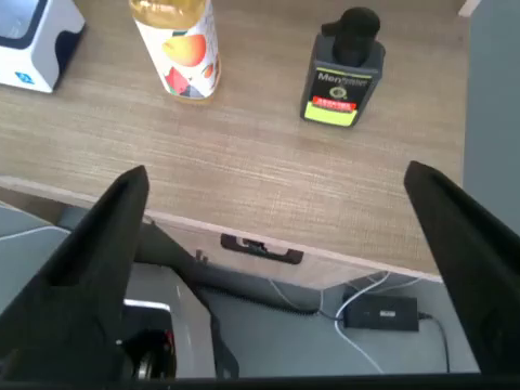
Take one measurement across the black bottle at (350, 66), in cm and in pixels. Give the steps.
Real size ~ 6.2 cm
Edges: (311, 58), (381, 73)
Apparent size = sqrt((381 - 311)**2 + (73 - 58)**2) = 72 px
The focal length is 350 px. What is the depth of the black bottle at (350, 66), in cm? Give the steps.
Distance = focal length * real size / apparent size = 350 * 6.2 / 72 = 30.1 cm
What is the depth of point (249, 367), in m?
0.99
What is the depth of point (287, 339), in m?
1.01
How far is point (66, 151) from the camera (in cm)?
39.5
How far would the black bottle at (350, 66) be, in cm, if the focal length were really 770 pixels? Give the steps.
Distance = focal length * real size / apparent size = 770 * 6.2 / 72 = 66.3 cm
